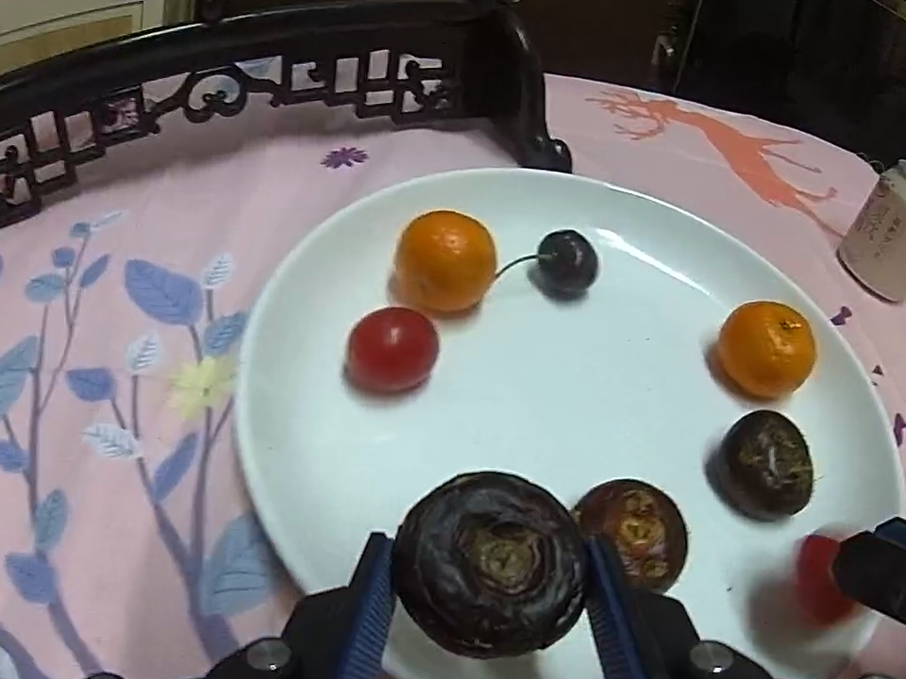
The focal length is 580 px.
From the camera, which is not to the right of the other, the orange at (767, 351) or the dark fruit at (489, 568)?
the dark fruit
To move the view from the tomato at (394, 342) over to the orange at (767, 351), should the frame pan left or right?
right
